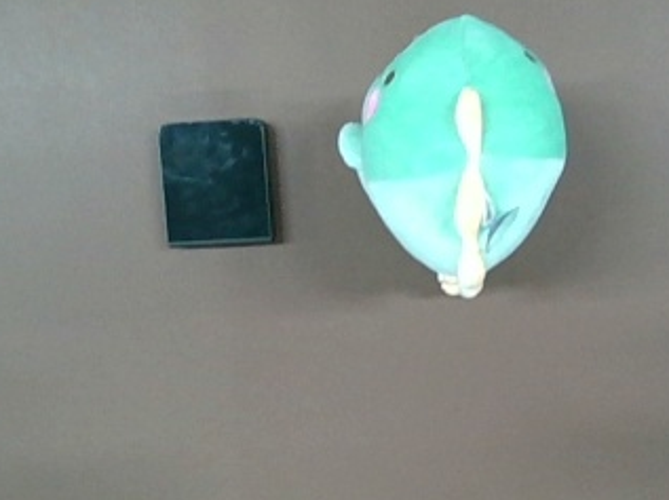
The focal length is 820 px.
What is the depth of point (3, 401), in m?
0.590
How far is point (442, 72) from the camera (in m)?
0.382
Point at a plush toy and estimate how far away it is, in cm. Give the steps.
Location: (459, 146)
Endpoints: (389, 228), (536, 60)
Apparent span = √((536 − 389)² + (228 − 60)²) = 223 px
Real span ≈ 10.9 cm
Depth = focal length × real span / apparent span = 820 × 10.9 / 223 = 40.1 cm
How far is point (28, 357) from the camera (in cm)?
58.5
